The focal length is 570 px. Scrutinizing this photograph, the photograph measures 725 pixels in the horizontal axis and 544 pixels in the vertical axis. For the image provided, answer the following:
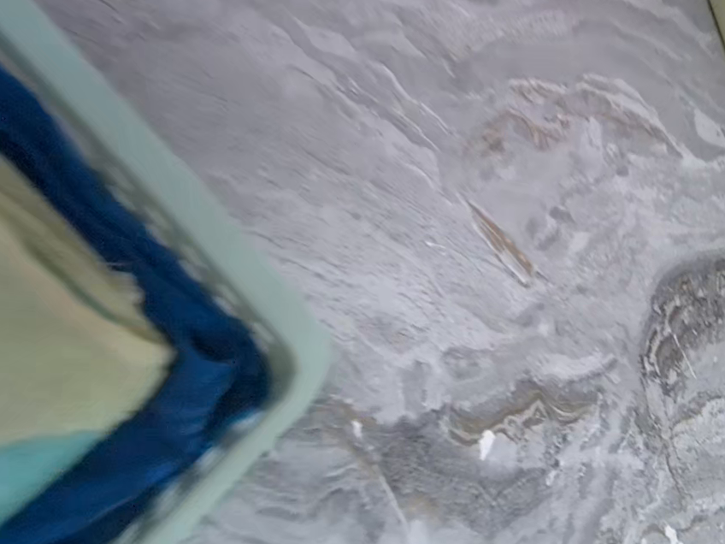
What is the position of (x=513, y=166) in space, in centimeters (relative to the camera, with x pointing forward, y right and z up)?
(30.4, 8.3, 5.4)

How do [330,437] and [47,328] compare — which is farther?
[330,437]

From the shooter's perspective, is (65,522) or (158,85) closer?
(65,522)

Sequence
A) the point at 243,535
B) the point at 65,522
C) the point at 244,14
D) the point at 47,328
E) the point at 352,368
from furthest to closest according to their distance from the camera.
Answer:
the point at 244,14
the point at 352,368
the point at 243,535
the point at 65,522
the point at 47,328

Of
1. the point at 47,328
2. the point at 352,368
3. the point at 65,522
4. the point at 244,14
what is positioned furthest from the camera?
the point at 244,14

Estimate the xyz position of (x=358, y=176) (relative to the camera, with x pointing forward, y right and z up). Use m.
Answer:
(0.282, 0.001, 0.042)

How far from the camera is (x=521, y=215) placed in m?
0.299

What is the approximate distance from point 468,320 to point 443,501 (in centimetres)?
7.9

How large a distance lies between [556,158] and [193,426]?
0.223 metres

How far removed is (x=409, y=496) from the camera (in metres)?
0.254

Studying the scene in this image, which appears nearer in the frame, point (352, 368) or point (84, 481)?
point (84, 481)

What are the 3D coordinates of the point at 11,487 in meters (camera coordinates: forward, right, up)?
(0.179, -0.091, -0.054)

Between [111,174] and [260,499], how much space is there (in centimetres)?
12.7

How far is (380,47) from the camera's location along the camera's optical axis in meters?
0.300

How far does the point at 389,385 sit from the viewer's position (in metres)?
0.264

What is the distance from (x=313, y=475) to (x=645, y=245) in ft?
0.712

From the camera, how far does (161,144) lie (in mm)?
177

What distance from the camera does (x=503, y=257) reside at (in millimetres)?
290

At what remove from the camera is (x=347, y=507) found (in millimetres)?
248

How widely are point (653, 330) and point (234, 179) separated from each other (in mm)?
232

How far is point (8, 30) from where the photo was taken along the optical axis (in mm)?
176

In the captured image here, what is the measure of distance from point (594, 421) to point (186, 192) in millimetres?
219

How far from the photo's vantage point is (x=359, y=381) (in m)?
0.261
